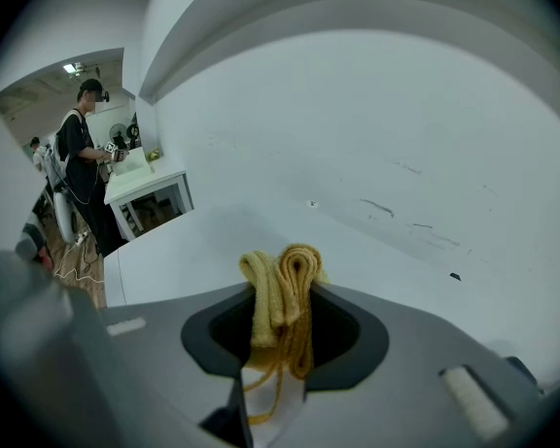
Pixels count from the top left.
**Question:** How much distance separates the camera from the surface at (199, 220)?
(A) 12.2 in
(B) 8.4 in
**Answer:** (B)

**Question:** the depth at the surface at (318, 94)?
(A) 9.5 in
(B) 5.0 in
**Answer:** (A)

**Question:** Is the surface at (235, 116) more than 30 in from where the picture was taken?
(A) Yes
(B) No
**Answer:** (B)

